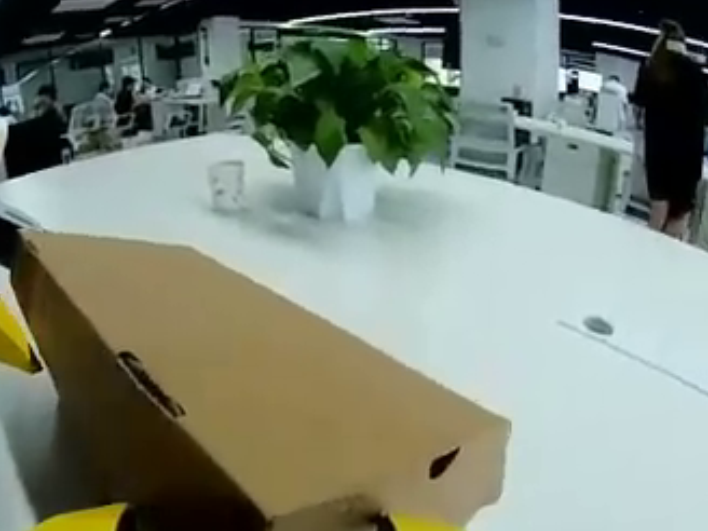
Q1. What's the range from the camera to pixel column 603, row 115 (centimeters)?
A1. 457.7 cm

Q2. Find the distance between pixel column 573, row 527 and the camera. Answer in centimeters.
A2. 23.7 cm

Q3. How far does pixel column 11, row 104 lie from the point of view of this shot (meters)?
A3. 4.556 m

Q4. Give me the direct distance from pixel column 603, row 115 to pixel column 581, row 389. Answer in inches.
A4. 211.4 in

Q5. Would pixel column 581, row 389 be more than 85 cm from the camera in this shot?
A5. No

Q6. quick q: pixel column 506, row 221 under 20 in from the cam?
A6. No

